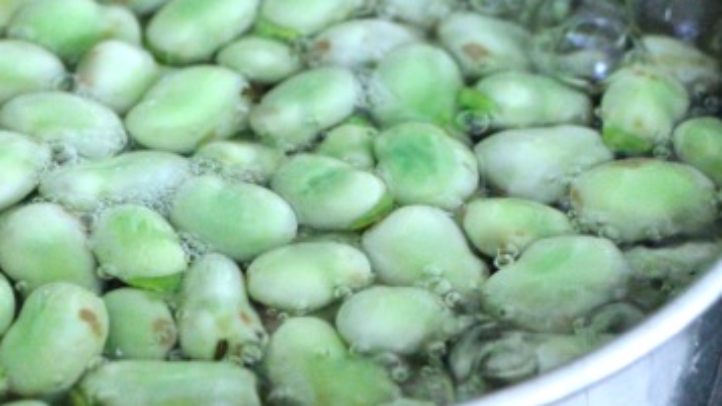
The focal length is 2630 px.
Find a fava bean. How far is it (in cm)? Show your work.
Location: (166, 396)
Edge pixels: (73, 396), (257, 396)
Apparent span = 257 - 73 = 184 px
Real span ≈ 2.6 cm
Distance from the camera = focal length · real span / apparent span = 2630 · 2.6 / 184 = 37.2 cm
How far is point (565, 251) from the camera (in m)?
0.399
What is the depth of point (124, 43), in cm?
45.2
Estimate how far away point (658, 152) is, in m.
0.435
